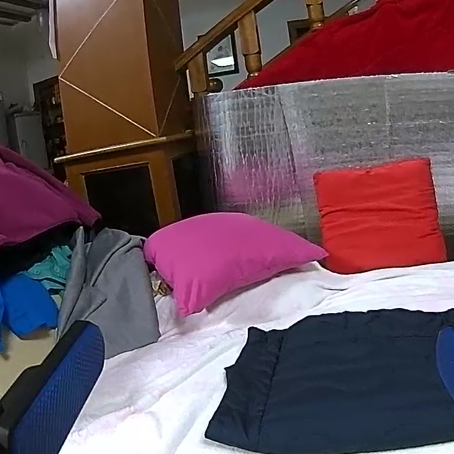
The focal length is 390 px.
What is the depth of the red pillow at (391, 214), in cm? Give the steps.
Physical span: about 39.4 cm
Edges: (320, 224), (437, 209)
Span in pixels = sqrt((437 - 320)^2 + (224 - 209)^2) = 118 px
Distance from the camera = focal length * physical span / span in pixels = 390 * 39.4 / 118 = 130.2 cm
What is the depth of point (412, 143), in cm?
129.8
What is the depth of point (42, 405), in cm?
7.9
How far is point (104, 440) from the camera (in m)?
0.556
